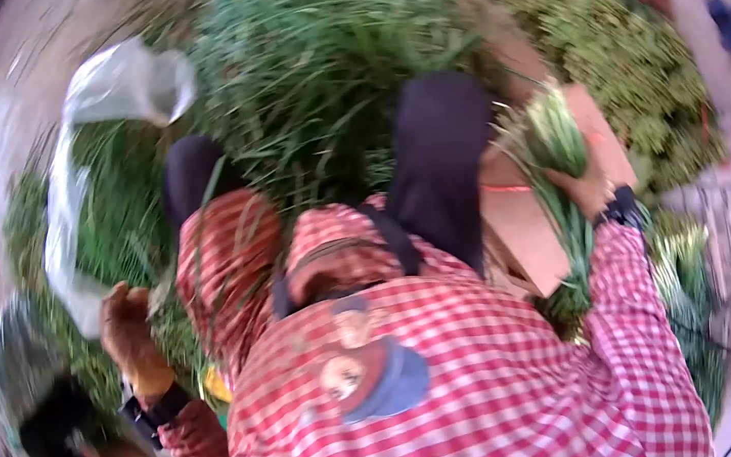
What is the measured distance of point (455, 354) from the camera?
0.188 metres

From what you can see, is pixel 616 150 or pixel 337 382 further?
pixel 616 150

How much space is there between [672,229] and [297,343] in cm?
101.7

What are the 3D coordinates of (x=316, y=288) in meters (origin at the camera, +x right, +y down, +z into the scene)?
(-0.050, 0.060, 0.314)

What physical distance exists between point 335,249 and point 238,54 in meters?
0.408

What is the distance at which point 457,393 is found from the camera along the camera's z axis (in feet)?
0.523

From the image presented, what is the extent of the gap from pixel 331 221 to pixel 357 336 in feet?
0.527

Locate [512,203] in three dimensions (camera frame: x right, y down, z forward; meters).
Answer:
(0.256, -0.045, 0.513)

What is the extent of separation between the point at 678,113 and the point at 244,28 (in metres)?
1.154

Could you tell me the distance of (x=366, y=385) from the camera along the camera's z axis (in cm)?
18.2

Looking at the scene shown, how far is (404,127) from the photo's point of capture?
349 mm

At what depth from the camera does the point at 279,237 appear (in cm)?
43.4

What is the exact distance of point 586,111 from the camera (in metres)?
0.489

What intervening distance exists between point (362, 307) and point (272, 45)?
425 mm

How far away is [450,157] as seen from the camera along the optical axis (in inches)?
13.01

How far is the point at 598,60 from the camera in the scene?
0.605m

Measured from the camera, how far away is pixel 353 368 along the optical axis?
19.8 cm

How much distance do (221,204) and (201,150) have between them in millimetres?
74

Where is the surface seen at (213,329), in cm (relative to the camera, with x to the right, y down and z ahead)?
(-22.1, 14.0, 39.8)
